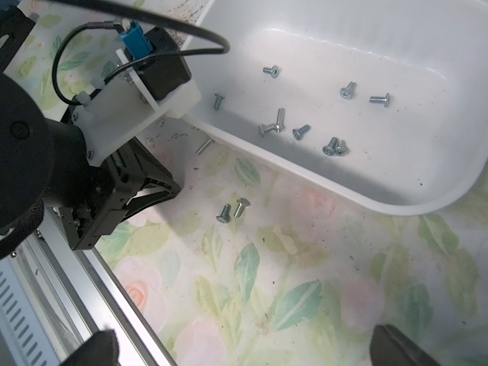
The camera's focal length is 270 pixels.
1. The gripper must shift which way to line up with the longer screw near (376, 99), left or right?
Right.
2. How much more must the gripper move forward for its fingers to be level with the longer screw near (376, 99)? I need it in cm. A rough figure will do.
20 centimetres.
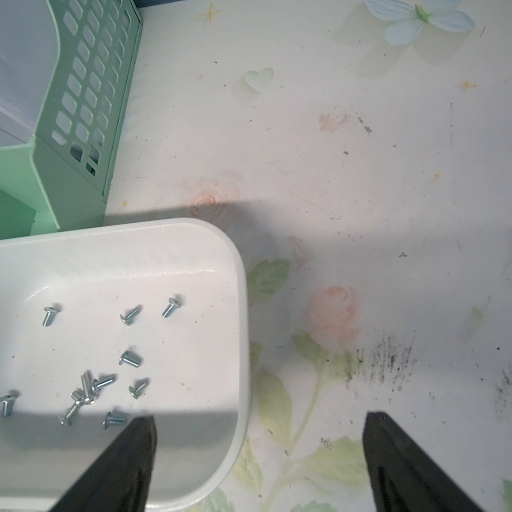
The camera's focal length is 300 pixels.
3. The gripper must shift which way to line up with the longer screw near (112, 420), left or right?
Left.
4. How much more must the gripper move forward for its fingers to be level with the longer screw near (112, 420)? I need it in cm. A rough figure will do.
9 centimetres.
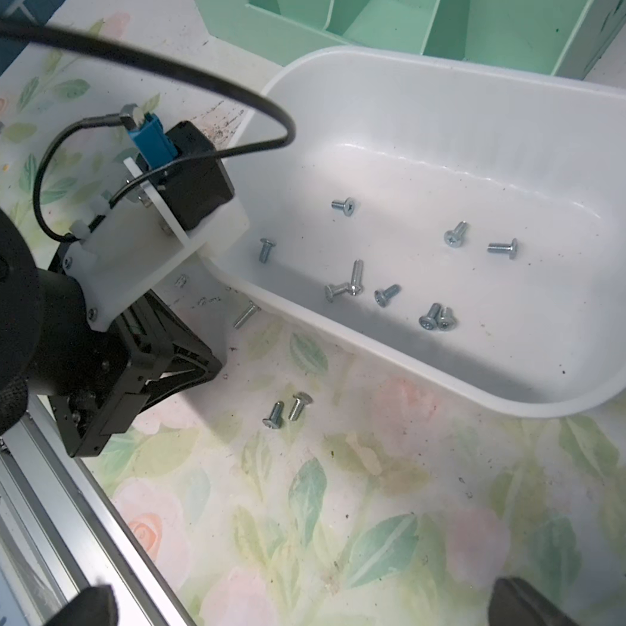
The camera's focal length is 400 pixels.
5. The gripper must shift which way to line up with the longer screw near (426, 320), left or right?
Right.
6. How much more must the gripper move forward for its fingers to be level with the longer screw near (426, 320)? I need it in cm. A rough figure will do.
18 centimetres.
